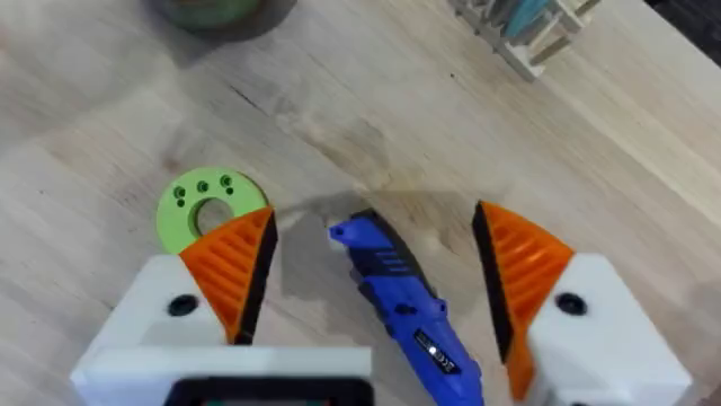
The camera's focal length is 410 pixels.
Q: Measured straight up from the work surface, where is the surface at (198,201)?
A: 2cm
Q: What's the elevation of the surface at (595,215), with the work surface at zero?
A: 0cm
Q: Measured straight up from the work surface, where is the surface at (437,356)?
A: 5cm
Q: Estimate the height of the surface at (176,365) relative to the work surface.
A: 29cm
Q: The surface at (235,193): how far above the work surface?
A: 2cm
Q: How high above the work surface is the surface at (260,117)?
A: 0cm
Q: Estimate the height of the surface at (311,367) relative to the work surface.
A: 30cm
